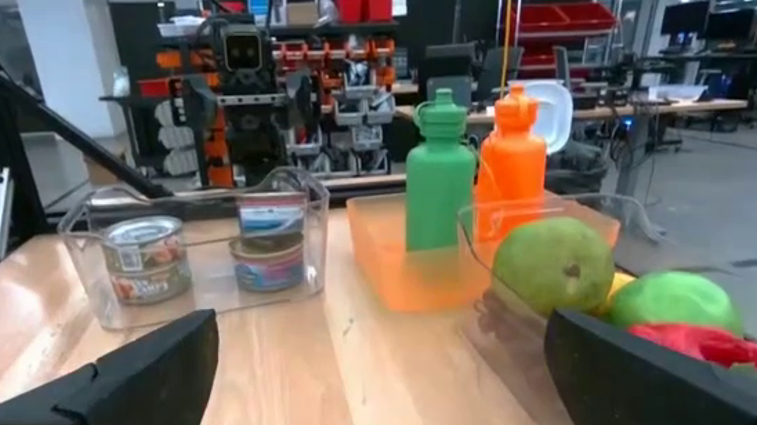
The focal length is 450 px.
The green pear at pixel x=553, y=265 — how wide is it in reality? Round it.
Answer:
About 7 centimetres.
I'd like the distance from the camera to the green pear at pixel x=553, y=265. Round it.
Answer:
About 30 centimetres.
